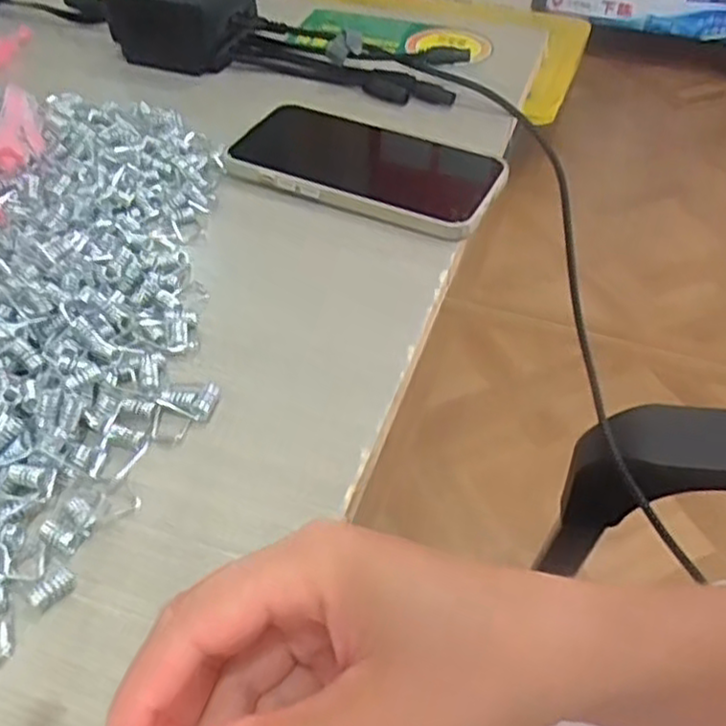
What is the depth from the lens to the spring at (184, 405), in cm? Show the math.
Edge pixels: (155, 401), (219, 401)
Real size across the line of sight ≈ 2.5 cm
Size in the image = 219 − 155 = 64 px
Focal length ≈ 740 px
Distance from the camera = focal length × real size ÷ size in the image = 740 × 2.5 ÷ 64 = 28.9 cm
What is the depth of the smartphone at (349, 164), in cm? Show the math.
Edge pixels: (242, 136), (489, 204)
Real size across the line of sight ≈ 14.4 cm
Size in the image = √((489 − 242)² + (204 − 136)²) = 256 px
Distance from the camera = focal length × real size ÷ size in the image = 740 × 14.4 ÷ 256 = 41.6 cm
